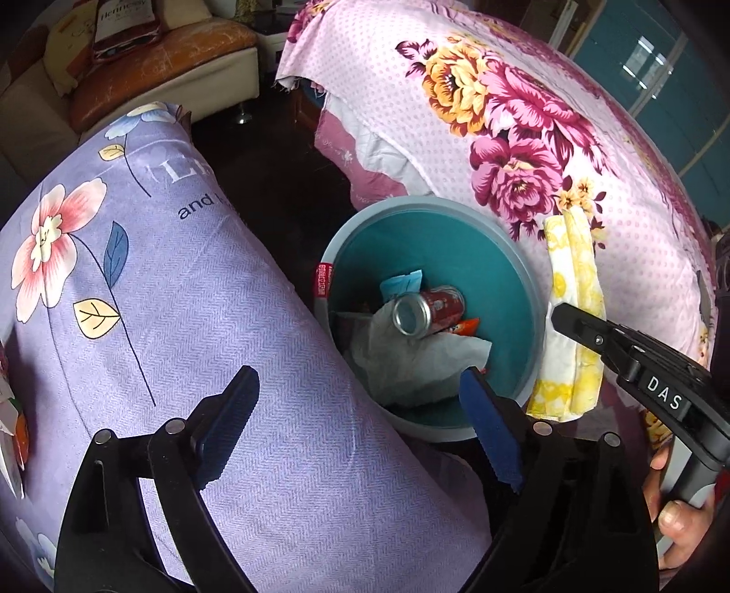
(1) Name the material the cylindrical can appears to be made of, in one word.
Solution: Metal
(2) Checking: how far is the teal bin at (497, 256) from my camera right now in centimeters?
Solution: The camera is separated from the teal bin at (497, 256) by 29.0 centimetres.
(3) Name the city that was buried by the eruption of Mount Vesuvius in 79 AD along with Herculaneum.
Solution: The city of Pompeii was buried along with Herculaneum.
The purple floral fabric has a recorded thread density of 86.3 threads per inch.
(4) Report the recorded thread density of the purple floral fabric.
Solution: The recorded thread density of the purple floral fabric is 86.3 threads per inch.
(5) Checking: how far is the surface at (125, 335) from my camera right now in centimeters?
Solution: The estimated depth of the surface at (125, 335) from the camera is 13.4 centimetres.
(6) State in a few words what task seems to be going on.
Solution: Putting trash in a bin
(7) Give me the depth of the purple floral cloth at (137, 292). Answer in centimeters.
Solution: From the viewpoint of this photo, the purple floral cloth at (137, 292) is 14.6 centimetres away.
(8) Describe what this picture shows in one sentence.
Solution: A wide-angle view shows black grippers around a teal bin holding a can and some crumpled waste, with purple and pink floral fabrics on either side and a hand holding a device at the right.
